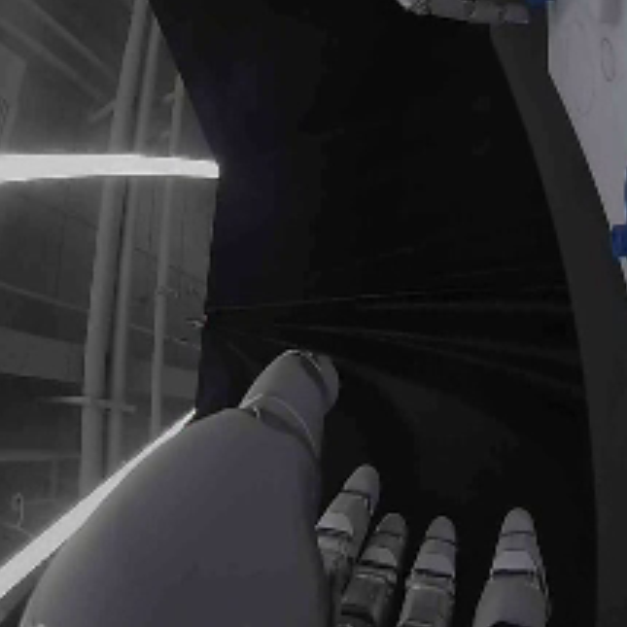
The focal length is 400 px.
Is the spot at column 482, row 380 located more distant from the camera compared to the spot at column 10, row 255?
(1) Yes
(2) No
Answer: (2)
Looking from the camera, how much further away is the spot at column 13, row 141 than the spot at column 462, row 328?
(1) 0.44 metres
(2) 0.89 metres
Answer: (2)
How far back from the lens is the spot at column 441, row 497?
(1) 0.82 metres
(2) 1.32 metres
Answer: (1)
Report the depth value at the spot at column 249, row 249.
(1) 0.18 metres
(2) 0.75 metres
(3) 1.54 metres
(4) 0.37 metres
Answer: (3)
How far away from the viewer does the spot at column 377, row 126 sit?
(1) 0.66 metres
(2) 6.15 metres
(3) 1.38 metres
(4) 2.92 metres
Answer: (3)
